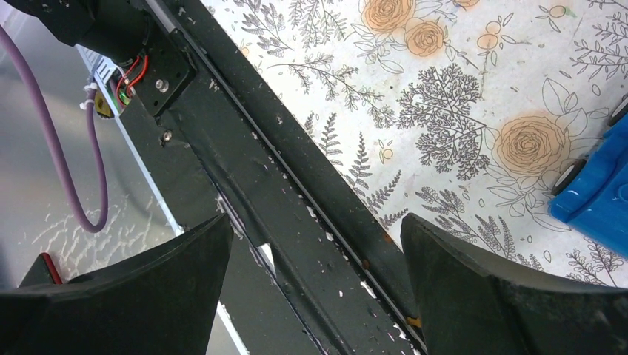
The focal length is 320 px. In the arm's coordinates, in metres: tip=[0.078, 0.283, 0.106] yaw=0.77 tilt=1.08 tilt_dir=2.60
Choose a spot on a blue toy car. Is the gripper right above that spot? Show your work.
Blue toy car: pixel (589, 203)
Where the gripper would land: (375, 222)
Offset right in the image ~ 0.120 m
Offset up in the image ~ 0.009 m
Image right, in the arm's axes = (cos(yaw), sin(yaw)) = (cos(0.77), sin(0.77)) = (0.718, 0.696)
Image up, in the arm's axes = (-sin(yaw), cos(yaw)) = (-0.696, 0.718)
Move = offset right * image right + offset up * image up = 0.120 * (0.718, 0.696) + 0.009 * (-0.696, 0.718) = (0.080, 0.090) m
New position = tip + move = (0.078, 0.283) + (0.080, 0.090) = (0.158, 0.373) m
Length of the move = sqrt(0.080**2 + 0.090**2) = 0.120 m
Lined up (within 0.02 m)? 0.120 >= 0.02, so no
